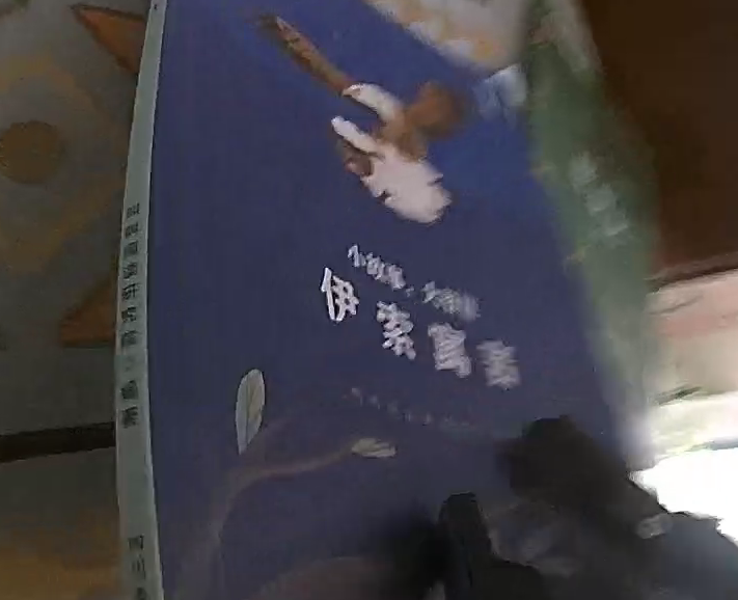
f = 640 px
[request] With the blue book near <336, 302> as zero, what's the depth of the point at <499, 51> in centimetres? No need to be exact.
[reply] 18 cm.
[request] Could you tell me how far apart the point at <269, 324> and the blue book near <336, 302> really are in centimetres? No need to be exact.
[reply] 2 cm.
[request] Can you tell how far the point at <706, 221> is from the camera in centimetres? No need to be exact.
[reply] 41 cm.
